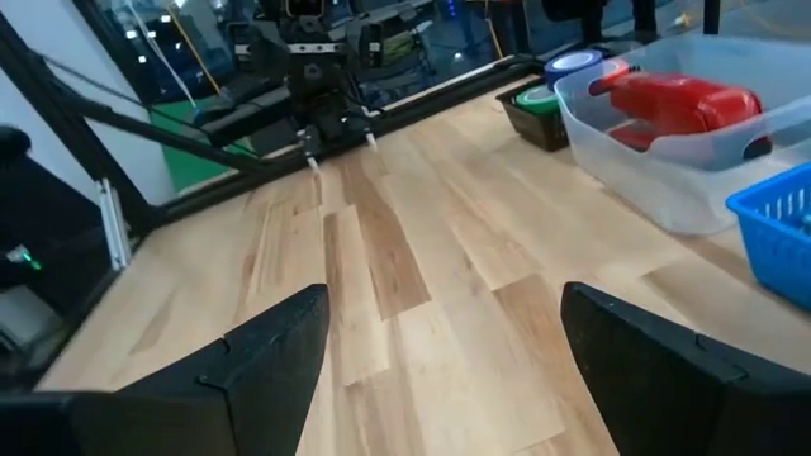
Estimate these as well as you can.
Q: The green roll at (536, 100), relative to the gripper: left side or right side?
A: right
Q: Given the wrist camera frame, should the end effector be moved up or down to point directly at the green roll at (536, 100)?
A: up
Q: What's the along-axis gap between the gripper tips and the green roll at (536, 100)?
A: 15.3 inches
